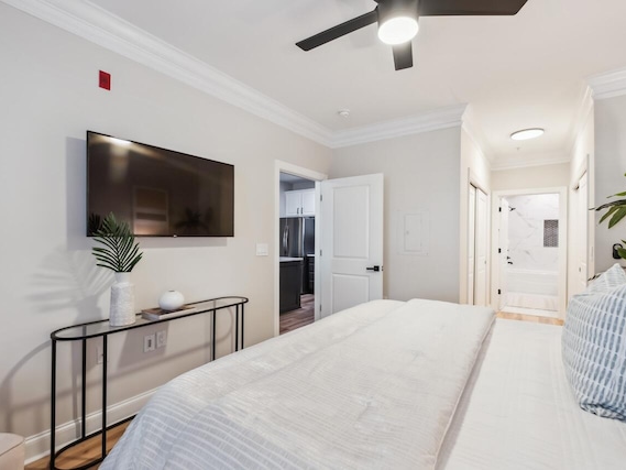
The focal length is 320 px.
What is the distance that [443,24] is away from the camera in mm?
1978

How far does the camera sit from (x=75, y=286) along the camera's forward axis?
1869 mm

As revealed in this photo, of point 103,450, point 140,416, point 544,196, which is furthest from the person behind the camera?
point 544,196

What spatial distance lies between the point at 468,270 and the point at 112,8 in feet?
12.5

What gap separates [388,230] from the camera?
376 centimetres

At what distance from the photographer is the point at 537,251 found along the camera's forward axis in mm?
6783

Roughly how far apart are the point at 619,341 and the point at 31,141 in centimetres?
274

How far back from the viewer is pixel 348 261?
381 centimetres

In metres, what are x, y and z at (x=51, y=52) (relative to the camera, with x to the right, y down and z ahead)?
(-1.47, -1.03, 1.79)

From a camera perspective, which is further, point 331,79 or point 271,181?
point 271,181

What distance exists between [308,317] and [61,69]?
4.00m

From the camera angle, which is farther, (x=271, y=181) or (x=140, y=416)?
(x=271, y=181)

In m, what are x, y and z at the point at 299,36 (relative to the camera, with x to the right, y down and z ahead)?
(-0.09, -1.34, 2.15)

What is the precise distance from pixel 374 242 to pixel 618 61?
2.47m

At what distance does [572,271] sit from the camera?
4.30 meters

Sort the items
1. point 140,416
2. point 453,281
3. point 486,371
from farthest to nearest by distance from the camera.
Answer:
point 453,281 > point 486,371 > point 140,416

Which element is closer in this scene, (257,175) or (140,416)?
(140,416)

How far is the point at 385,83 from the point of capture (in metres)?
2.76

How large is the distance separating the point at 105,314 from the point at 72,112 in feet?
4.03

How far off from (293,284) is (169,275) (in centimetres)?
300

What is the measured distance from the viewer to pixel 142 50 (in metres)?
2.17

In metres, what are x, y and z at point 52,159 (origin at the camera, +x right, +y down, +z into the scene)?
(-1.46, -0.43, 1.78)

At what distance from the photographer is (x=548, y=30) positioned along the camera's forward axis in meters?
2.02
